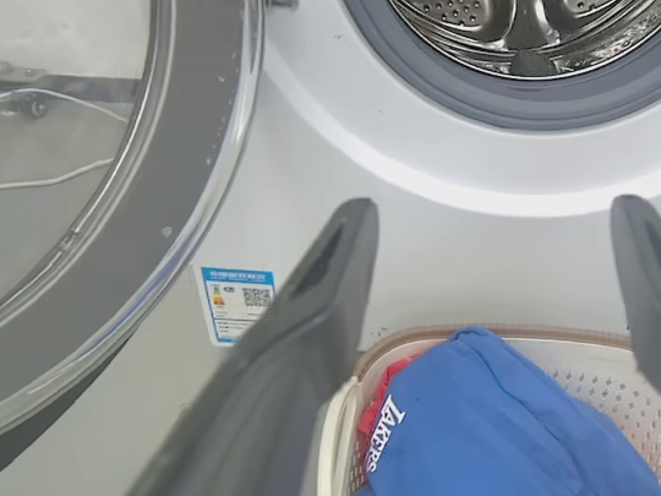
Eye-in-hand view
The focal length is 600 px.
### pixel [127, 98] vs pixel [540, 167], which is further away
Pixel [540, 167]

### pixel [422, 113] vs pixel [75, 364], which is further away
Pixel [422, 113]

### pixel [102, 227] vs pixel [572, 191], which is further away
Pixel [572, 191]

